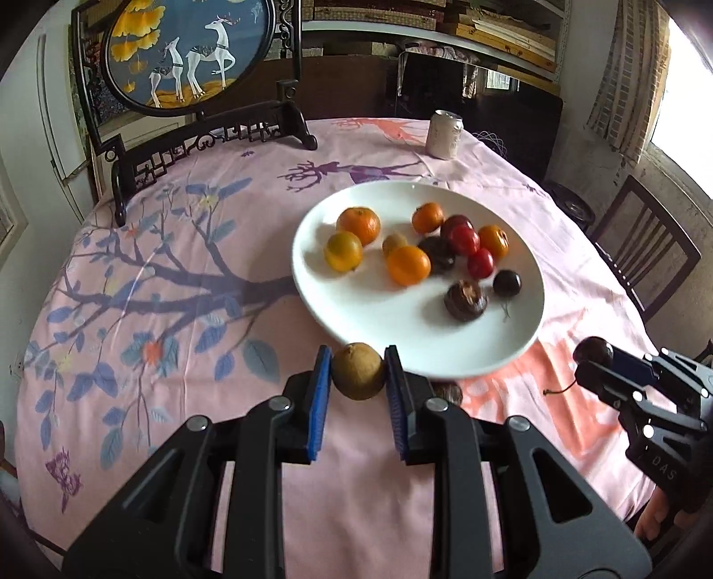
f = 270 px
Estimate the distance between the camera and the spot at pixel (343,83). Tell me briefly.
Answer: About 92.2 centimetres from the camera.
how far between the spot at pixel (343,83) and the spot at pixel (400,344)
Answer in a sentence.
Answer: I'd say 112.9 centimetres.
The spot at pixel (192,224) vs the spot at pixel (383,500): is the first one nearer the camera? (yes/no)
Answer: No.
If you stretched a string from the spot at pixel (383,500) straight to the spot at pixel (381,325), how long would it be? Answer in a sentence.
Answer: The distance is about 14.1 centimetres.
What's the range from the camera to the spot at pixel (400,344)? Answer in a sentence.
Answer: I'd say 21.7 centimetres.
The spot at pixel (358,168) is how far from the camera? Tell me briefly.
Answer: About 41.2 centimetres.
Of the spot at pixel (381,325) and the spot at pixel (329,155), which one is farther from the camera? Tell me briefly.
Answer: The spot at pixel (329,155), by depth.
